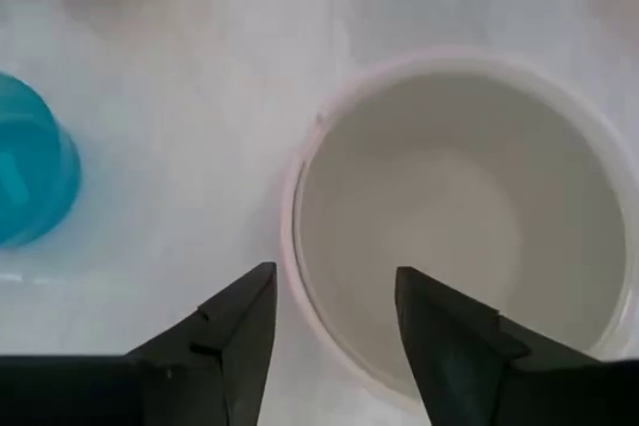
How much reach is still needed along the approach axis to get level with the grey-beige bowl seen at 476,202?
A) 0.15 m
B) 0.53 m
C) 1.00 m
D) 0.28 m
A) 0.15 m
How far is the grey-beige bowl seen at 476,202 laterally from where the fingertips are?
A) right: 0.11 m
B) left: 0.11 m
A) right: 0.11 m
